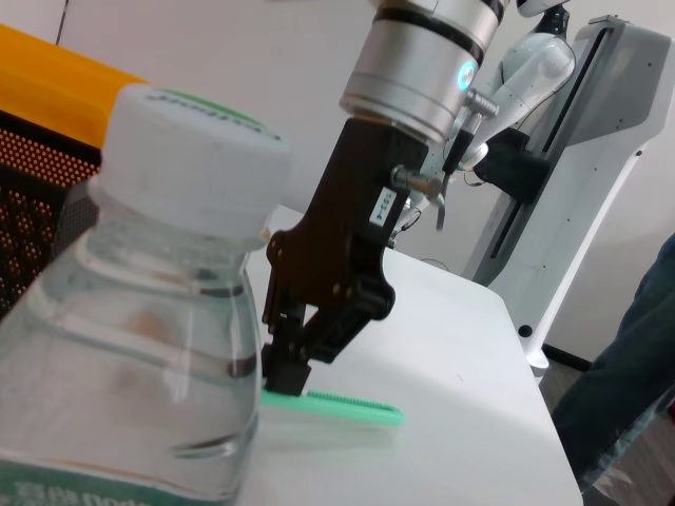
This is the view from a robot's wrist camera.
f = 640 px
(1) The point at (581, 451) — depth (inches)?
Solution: The range from the camera to the point at (581, 451) is 53.4 inches.
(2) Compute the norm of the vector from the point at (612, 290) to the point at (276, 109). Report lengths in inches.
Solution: Going straight from the point at (612, 290) to the point at (276, 109) covers 88.6 inches.
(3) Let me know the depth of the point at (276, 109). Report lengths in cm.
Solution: The point at (276, 109) is at a depth of 77.8 centimeters.
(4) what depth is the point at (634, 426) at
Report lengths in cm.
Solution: The camera sees the point at (634, 426) at a depth of 130.4 centimeters.
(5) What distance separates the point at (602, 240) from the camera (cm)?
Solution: The point at (602, 240) has a depth from the camera of 259.3 centimeters.
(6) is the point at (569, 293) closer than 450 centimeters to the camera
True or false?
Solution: True.
